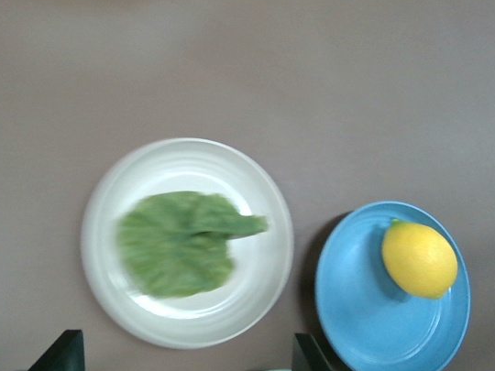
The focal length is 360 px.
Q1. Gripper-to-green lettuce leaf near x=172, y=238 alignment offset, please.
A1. Relative to where the gripper currently aims, the green lettuce leaf near x=172, y=238 lies 2.7 centimetres left and 2.4 centimetres up.

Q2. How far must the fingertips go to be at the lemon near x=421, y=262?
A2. Distance from the fingertips to the lemon near x=421, y=262: 30.2 centimetres.

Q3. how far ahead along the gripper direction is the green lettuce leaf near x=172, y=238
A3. Along where the gripper points, the separation between its tips and the green lettuce leaf near x=172, y=238 is 18.5 centimetres.

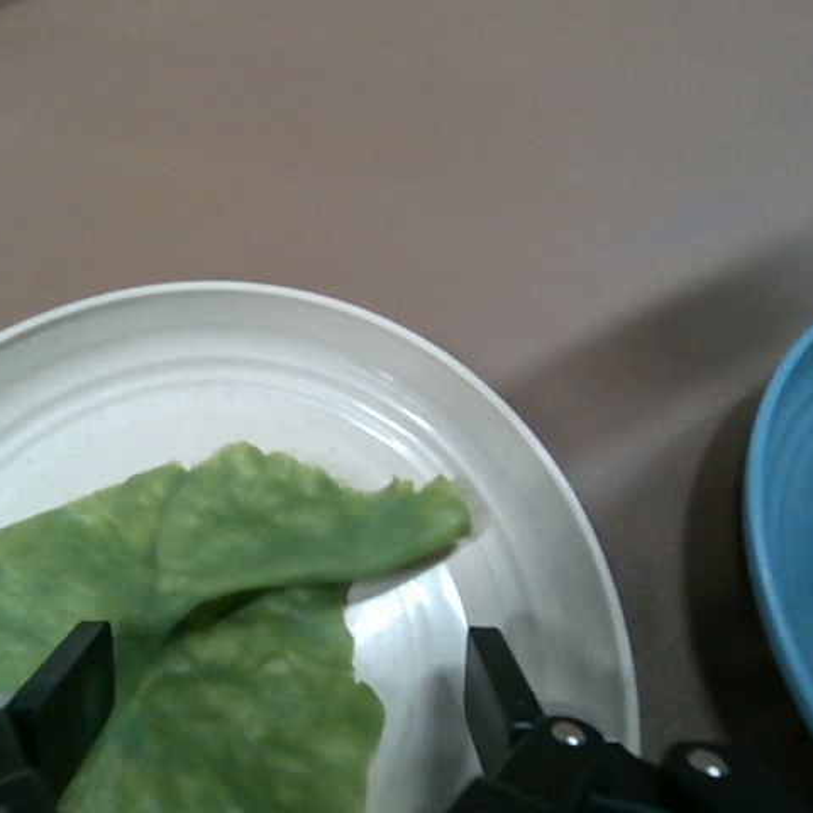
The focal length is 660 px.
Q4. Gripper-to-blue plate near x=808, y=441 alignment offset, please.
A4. Relative to where the gripper currently aims, the blue plate near x=808, y=441 lies 14.7 centimetres right and 5.2 centimetres up.

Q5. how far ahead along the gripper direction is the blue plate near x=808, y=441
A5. Along where the gripper points, the separation between its tips and the blue plate near x=808, y=441 is 2.7 centimetres.

